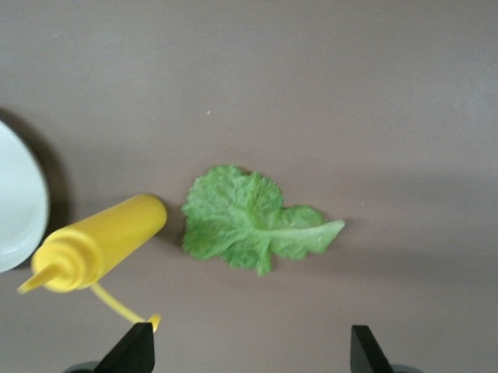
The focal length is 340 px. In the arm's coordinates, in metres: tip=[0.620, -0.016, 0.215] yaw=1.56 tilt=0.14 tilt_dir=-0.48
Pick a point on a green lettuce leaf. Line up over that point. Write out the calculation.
Green lettuce leaf: pixel (238, 222)
Where the gripper would land: (276, 221)
Offset right in the image ≈ -0.040 m
Offset up in the image ≈ 0.001 m
Image right, in the arm's axes = (cos(yaw), sin(yaw)) = (cos(1.56), sin(1.56)) = (0.011, 1.000)
Image up, in the arm's axes = (-sin(yaw), cos(yaw)) = (-1.000, 0.011)
Move = offset right × image right + offset up × image up = -0.040 × (0.011, 1.000) + 0.001 × (-1.000, 0.011) = (-0.001, -0.040) m
Goal = tip + move = (0.620, -0.016) + (-0.001, -0.040) = (0.619, -0.056) m
Distance to move = √((-0.001)² + (-0.040)²) = 0.040 m
Lined up before the move (within 0.02 m)? 0.040 ≥ 0.02, so no
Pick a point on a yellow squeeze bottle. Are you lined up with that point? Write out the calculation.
Yellow squeeze bottle: pixel (84, 249)
Where the gripper would land: (276, 221)
Offset right in the image ≈ -0.133 m
Offset up in the image ≈ 0.013 m (measured in the arm's xy plane; from this camera angle, the point appears below the landing spot)
Image right, in the arm's axes = (cos(yaw), sin(yaw)) = (cos(1.56), sin(1.56)) = (0.011, 1.000)
Image up, in the arm's axes = (-sin(yaw), cos(yaw)) = (-1.000, 0.011)
Move = offset right × image right + offset up × image up = -0.133 × (0.011, 1.000) + 0.013 × (-1.000, 0.011) = (-0.014, -0.133) m
Goal = tip + move = (0.620, -0.016) + (-0.014, -0.133) = (0.606, -0.149) m
Distance to move = √((-0.014)² + (-0.133)²) = 0.134 m
Lined up (within 0.02 m)? 0.134 ≥ 0.02, so no
